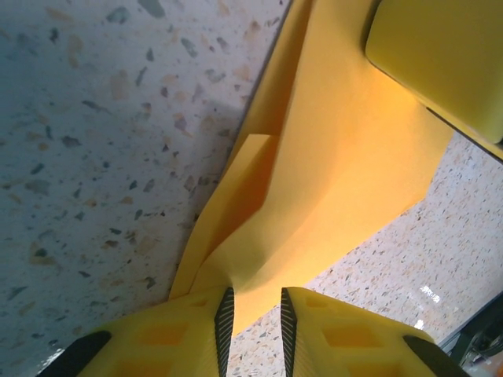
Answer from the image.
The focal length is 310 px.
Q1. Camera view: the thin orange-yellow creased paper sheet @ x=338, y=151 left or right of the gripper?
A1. right

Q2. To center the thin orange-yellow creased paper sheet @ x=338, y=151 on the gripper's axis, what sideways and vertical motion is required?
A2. 0.9 inches right and 1.6 inches up

